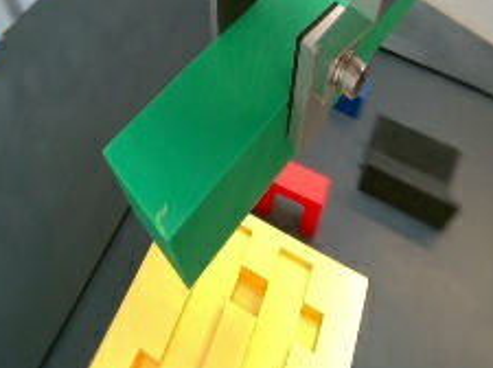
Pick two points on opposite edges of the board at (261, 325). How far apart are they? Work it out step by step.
Actual size ≈ 25.2 cm
Edges: (112, 325), (360, 325)
Apparent size = 360 - 112 = 248 px
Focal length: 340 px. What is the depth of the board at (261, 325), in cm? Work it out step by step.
Distance = focal length * actual size / apparent size = 340 * 25.2 / 248 = 34.5 cm
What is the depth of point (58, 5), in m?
0.410
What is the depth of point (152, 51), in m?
0.499
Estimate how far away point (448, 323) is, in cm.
40.4
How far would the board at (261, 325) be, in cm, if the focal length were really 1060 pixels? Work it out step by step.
Distance = focal length * actual size / apparent size = 1060 * 25.2 / 248 = 107.7 cm
